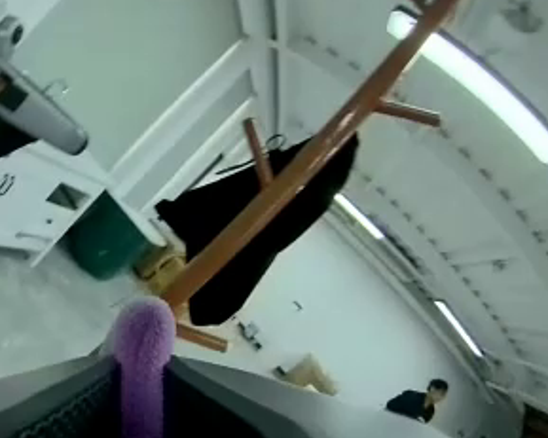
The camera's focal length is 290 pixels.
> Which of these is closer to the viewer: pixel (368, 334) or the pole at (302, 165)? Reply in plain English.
In this photo, of pixel (368, 334) and the pole at (302, 165), the one closer to the camera is the pole at (302, 165).
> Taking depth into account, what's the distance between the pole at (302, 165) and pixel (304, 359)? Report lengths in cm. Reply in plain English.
A string stretched from the pole at (302, 165) to pixel (304, 359) would measure 502.8 centimeters.
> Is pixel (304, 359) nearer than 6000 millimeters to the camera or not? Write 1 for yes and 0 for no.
1
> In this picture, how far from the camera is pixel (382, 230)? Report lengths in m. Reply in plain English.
In this image, the depth of pixel (382, 230) is roughly 4.452 meters.
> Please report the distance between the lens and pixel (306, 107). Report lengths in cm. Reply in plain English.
Relative to the camera, pixel (306, 107) sits at a depth of 366.5 centimeters.
